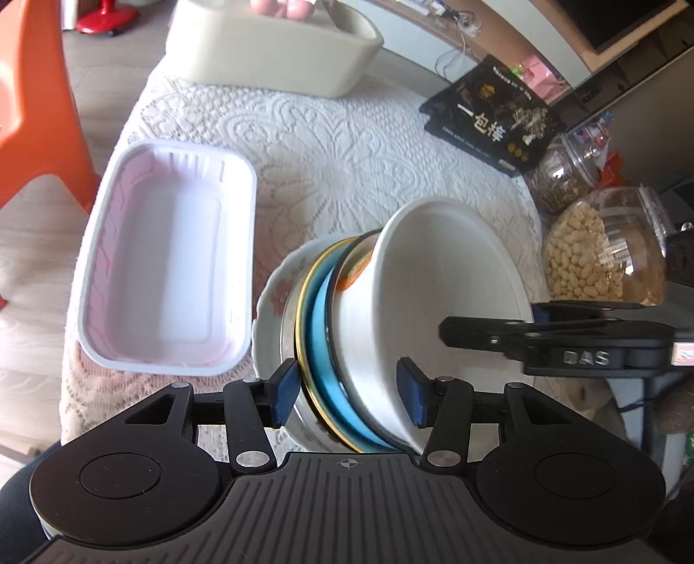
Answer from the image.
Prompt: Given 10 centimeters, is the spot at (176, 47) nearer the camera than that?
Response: No.

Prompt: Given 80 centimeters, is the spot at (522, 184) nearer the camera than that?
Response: Yes.

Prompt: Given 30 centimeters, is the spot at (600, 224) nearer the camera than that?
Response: No.

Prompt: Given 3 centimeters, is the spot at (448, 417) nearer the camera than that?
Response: No.

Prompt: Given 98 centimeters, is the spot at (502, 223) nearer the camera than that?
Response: Yes.

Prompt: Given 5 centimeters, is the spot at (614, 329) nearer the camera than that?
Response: No.

